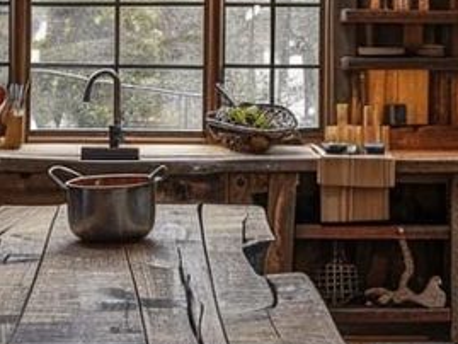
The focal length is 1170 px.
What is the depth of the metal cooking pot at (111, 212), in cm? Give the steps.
Edges: (52, 179), (157, 179)
True span: about 33.8 cm
Span in pixels = 157 - 52 = 105 px
Distance = focal length * true span / span in pixels = 1170 * 33.8 / 105 = 376.6 cm
